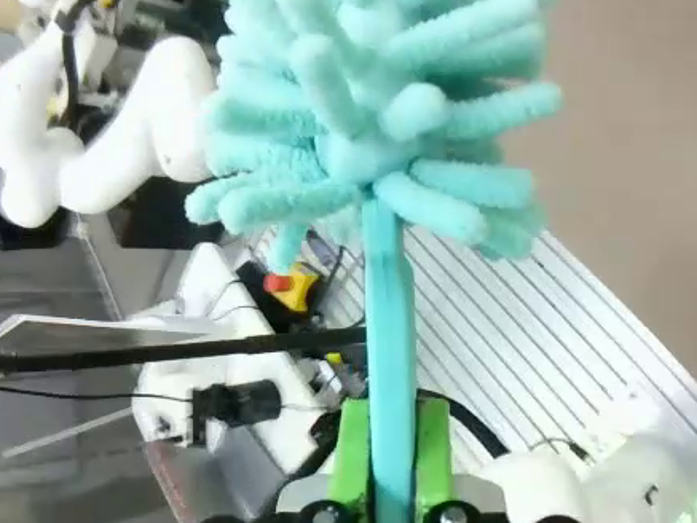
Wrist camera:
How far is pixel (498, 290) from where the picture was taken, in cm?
~86.7 cm
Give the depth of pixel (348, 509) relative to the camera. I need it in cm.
~10.3 cm
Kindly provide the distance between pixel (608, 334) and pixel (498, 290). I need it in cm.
~19.0 cm
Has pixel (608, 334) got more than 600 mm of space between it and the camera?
Yep
